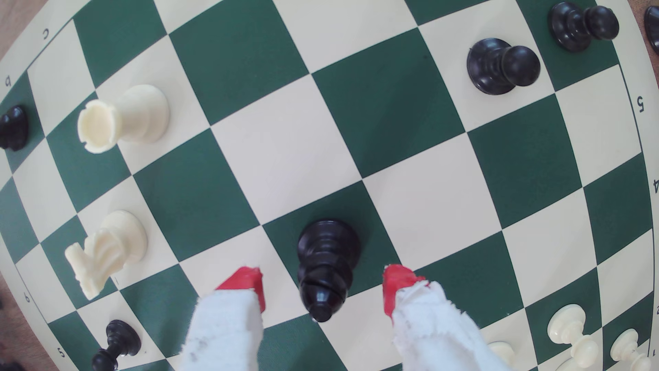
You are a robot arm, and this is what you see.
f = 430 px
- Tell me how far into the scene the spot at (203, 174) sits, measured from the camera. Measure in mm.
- about 135 mm
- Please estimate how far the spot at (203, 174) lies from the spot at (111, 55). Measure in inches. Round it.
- about 2 in
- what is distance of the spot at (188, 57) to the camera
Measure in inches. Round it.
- about 5 in
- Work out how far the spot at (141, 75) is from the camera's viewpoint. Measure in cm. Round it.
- about 13 cm
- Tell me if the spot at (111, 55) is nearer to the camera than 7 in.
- yes
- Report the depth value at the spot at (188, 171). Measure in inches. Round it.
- about 5 in
